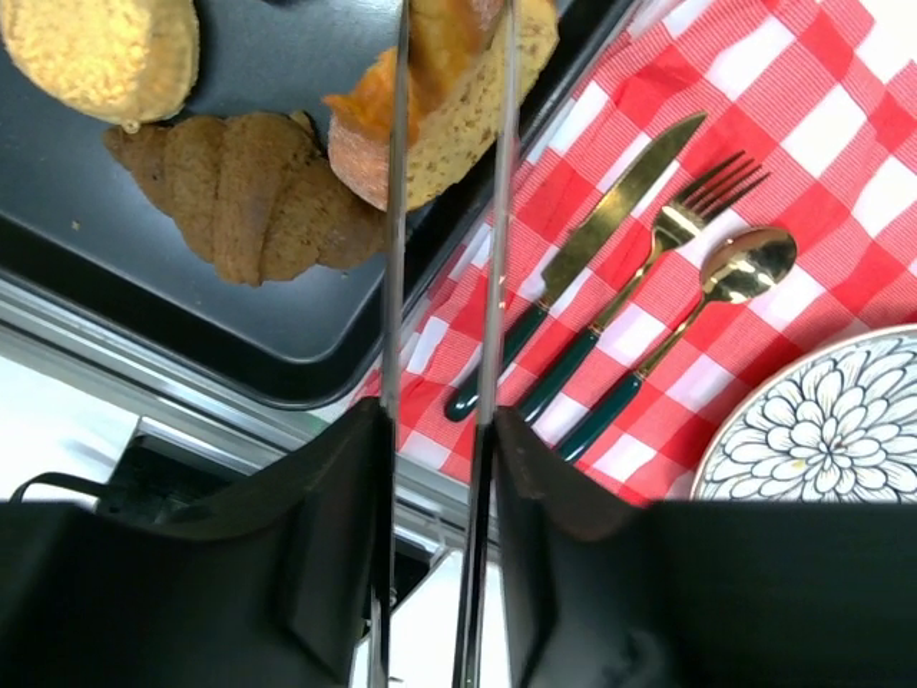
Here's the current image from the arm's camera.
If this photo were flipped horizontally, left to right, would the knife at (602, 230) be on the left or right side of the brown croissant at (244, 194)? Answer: Left
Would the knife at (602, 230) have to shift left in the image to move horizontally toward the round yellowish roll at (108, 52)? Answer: Yes
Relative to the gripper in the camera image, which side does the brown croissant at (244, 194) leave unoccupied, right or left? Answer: Right
